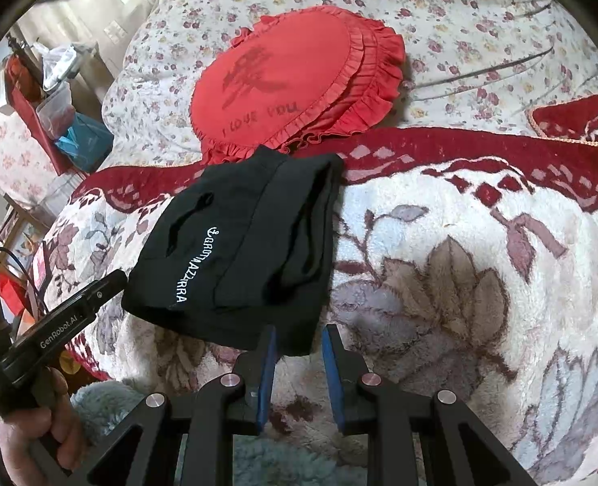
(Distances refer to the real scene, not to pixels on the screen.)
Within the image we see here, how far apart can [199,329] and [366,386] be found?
0.14 metres

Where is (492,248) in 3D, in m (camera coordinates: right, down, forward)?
(0.144, 0.000, 0.144)

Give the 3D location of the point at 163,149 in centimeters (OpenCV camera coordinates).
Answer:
(-37.2, -26.9, 58.5)

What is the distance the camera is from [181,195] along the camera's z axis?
0.22 metres

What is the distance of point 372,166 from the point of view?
0.792ft

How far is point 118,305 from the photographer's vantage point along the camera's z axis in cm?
26.2

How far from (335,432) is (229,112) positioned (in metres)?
0.43

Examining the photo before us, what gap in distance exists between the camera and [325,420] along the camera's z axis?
0.13 m

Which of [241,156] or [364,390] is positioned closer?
[364,390]

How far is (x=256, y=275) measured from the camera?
0.16 meters

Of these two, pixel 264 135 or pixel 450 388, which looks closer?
pixel 450 388

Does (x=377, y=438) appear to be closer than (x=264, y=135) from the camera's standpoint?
Yes

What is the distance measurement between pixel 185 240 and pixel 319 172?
12.3cm

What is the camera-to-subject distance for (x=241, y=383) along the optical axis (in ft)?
0.23

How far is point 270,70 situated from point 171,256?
1.058ft

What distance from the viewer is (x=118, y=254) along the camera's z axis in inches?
14.29

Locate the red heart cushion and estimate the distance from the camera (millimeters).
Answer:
(293,76), 312 millimeters

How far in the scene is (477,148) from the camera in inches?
8.25
